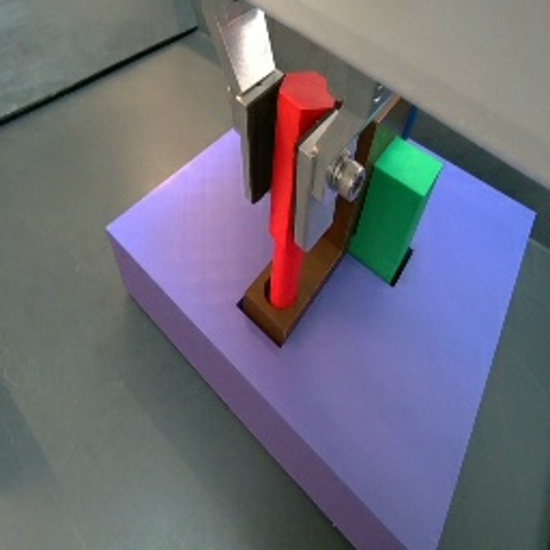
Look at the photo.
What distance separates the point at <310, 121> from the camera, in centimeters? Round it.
13

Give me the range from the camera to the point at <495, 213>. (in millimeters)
260

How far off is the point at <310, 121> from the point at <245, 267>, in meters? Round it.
0.10

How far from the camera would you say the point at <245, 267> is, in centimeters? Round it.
22

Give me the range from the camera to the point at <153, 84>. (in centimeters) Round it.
42

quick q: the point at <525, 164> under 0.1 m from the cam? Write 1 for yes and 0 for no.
1

